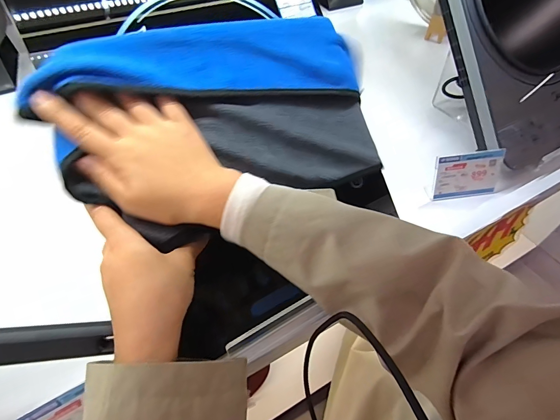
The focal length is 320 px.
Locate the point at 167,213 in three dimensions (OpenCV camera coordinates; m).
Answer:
(-0.097, 0.002, 0.279)

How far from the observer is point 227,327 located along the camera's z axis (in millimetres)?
343

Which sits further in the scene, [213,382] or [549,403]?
[213,382]

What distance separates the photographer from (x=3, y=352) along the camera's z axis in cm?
27.0

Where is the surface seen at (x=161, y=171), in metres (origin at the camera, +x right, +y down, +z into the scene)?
(-0.100, -0.034, 0.273)

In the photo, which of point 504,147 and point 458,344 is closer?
point 458,344

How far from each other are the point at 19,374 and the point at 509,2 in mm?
1005

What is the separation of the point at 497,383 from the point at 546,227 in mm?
869

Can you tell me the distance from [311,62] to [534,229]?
87.3cm

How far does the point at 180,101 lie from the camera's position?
1.011ft

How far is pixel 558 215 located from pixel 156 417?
1026 mm

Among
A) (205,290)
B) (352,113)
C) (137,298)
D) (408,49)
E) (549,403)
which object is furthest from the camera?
(408,49)

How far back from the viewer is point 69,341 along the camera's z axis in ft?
0.93

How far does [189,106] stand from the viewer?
0.31 metres

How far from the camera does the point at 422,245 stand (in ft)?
0.84

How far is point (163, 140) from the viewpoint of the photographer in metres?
0.29

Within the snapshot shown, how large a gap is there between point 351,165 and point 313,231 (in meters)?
0.15

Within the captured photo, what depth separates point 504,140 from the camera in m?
0.45

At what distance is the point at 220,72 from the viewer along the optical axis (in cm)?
32.3

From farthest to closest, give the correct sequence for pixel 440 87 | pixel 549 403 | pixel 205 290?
1. pixel 440 87
2. pixel 205 290
3. pixel 549 403

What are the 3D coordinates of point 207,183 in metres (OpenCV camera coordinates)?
(-0.062, -0.023, 0.275)

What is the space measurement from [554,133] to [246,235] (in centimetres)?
55.1

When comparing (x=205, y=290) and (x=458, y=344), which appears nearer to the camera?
(x=458, y=344)
